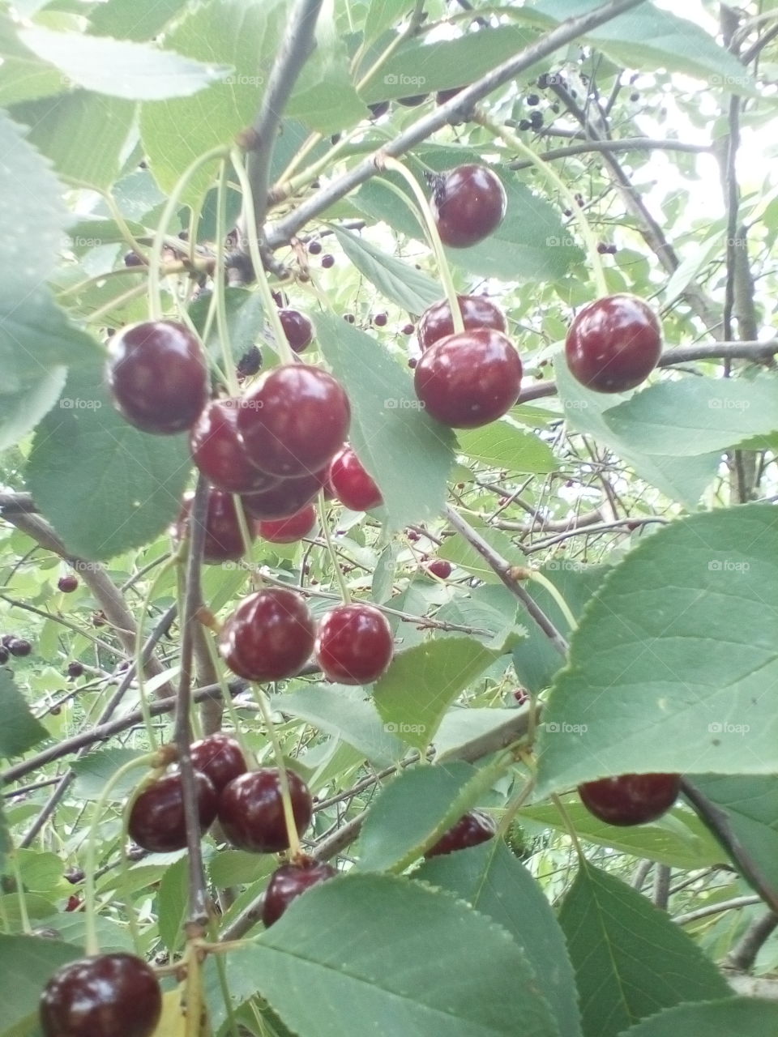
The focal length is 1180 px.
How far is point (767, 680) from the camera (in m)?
0.165
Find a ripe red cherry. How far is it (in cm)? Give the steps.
Position in the image: (295, 420)
Edge pixels: (256, 466), (332, 377)
Span in pixels = √((332 - 256)² + (466 - 377)²) = 117 px
Actual span ≈ 1.9 cm
Depth = focal length · actual span / span in pixels = 1180 · 1.9 / 117 = 19.2 cm
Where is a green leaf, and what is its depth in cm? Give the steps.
Position in the image: (389, 423)
Edge pixels: (335, 315), (433, 517)
Span in pixels = √((433 - 335)² + (517 - 315)²) = 225 px
Actual span ≈ 4.1 cm
Depth = focal length · actual span / span in pixels = 1180 · 4.1 / 225 = 21.5 cm
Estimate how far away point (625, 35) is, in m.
0.216
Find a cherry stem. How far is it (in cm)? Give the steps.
Position in the image: (559, 188)
Edge pixels: (480, 109), (607, 293)
Span in pixels = √((607 - 480)² + (293 - 109)²) = 224 px
Actual span ≈ 4.2 cm
Depth = focal length · actual span / span in pixels = 1180 · 4.2 / 224 = 22.1 cm
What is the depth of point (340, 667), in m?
0.250
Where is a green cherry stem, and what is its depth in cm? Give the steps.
Position in the image: (433, 239)
Edge pixels: (387, 155), (463, 330)
Span in pixels = √((463 - 387)² + (330 - 155)²) = 191 px
Actual span ≈ 3.5 cm
Depth = focal length · actual span / span in pixels = 1180 · 3.5 / 191 = 21.6 cm
